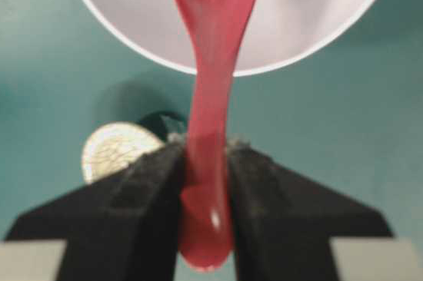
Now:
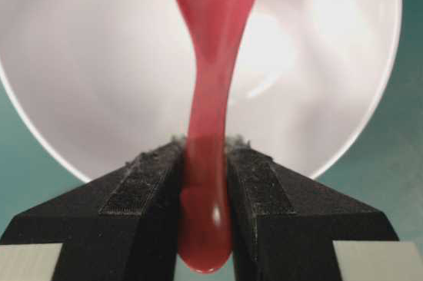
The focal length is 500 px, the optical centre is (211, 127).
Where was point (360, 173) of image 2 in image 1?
[393, 55]
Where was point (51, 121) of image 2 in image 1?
out of view
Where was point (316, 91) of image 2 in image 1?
out of view
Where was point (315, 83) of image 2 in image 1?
out of view
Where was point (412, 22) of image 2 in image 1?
out of view
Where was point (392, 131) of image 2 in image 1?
out of view
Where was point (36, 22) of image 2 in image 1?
out of view
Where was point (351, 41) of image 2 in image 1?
out of view
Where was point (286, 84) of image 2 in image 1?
out of view
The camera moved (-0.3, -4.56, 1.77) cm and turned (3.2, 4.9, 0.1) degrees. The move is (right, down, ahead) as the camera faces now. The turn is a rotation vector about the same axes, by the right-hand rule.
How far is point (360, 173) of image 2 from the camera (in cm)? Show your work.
Match in image 1: (393, 55)
Lens distortion: small
Without the rotation = (393, 55) rotated by (-3.2, -4.9, -0.1) degrees = (345, 85)
Parallax in y = 85 - 173 = -88 px
Pixels from centre = 85 - 127 = -42 px
Depth = (focal length * move down - pixels from centre * move ahead) / parallax = (500 * (-4.56) - (-42) * 1.77) / (-88) = (-2280 - (-74.34)) / (-88) = -2205.66 / (-88) = 25.1 cm
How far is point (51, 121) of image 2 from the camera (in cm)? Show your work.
Match in image 1: out of view, so can't triangulate
Depth by eye ~ 20.6 cm
